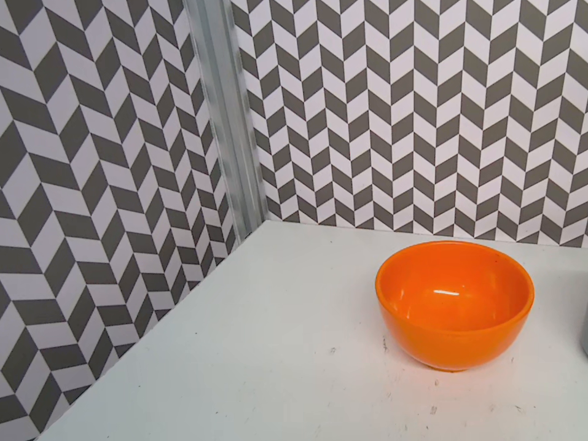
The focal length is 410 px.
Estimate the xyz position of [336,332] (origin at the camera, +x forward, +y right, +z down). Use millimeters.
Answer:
(351, 39, 91)

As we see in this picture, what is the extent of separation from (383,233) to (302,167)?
0.427ft

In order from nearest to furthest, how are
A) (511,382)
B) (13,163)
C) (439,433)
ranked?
1. (439,433)
2. (511,382)
3. (13,163)

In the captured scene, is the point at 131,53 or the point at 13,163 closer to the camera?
the point at 13,163

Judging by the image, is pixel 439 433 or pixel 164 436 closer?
pixel 439 433

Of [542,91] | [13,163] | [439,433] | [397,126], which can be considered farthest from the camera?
[397,126]

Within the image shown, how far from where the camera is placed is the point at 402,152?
1.560 ft

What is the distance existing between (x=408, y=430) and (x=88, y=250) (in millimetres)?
299

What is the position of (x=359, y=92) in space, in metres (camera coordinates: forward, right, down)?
(0.467, 0.078, -0.135)

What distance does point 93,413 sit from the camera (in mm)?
318

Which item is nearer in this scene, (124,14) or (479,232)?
(124,14)

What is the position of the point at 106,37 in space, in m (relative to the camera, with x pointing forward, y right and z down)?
(0.406, -0.152, -0.146)

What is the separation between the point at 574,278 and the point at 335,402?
0.269 m

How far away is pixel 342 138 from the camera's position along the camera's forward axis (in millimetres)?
498

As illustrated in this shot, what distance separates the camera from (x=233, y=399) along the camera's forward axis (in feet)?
1.001

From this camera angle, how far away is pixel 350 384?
0.981 ft

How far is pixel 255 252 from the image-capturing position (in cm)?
48.9

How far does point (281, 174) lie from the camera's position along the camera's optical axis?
555 millimetres

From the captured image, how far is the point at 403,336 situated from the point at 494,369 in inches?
3.00

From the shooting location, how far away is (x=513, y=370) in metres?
0.277

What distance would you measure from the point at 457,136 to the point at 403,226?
127 millimetres

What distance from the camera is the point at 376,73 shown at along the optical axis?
17.72 inches

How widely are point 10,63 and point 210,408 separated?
0.857 feet
